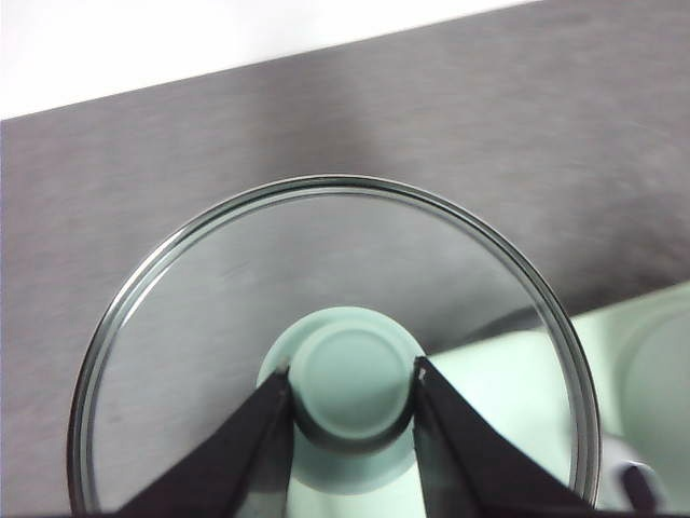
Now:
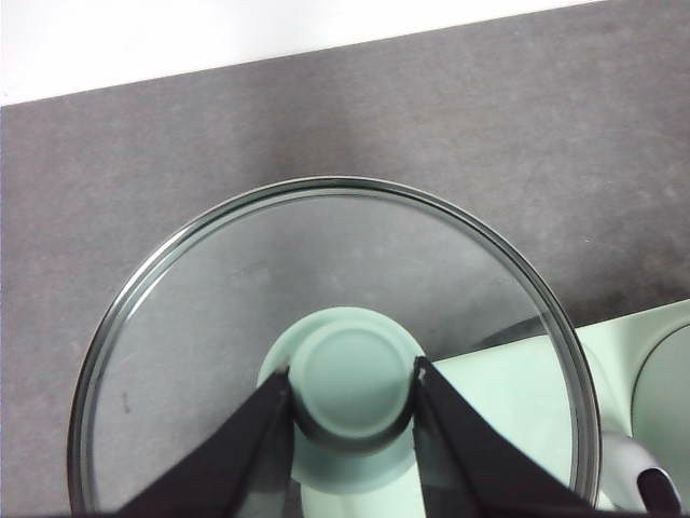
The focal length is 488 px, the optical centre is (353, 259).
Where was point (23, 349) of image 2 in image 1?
[10, 366]
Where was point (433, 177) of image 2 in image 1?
[413, 177]
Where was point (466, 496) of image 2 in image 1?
on the gripper
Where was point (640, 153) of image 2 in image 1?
[618, 143]
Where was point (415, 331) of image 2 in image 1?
hidden
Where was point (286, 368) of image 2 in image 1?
on the gripper
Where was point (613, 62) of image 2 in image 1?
[588, 53]
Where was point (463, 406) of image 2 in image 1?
on the gripper
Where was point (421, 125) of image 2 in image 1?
[398, 126]
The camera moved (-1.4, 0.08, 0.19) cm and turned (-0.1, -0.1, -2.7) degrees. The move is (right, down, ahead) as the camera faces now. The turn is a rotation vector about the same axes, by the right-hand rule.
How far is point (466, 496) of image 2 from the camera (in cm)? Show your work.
In image 1: it moves with the camera, so can't triangulate
Depth by eye ≈ 7.7 cm
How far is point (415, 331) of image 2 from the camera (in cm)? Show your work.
In image 1: hidden, so can't triangulate
Depth by eye ≈ 31.5 cm
